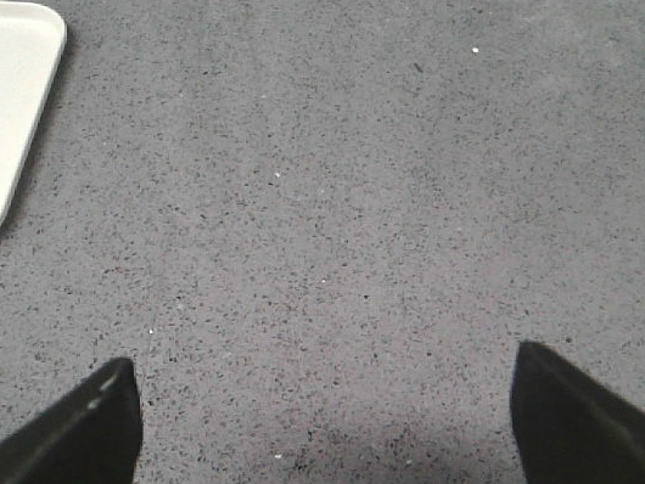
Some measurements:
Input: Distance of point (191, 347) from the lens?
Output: About 325 millimetres.
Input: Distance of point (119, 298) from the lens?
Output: About 337 millimetres.
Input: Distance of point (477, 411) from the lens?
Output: About 319 millimetres.
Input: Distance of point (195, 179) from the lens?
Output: About 386 millimetres.
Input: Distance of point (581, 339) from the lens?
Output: About 346 millimetres.
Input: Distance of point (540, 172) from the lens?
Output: About 412 millimetres.
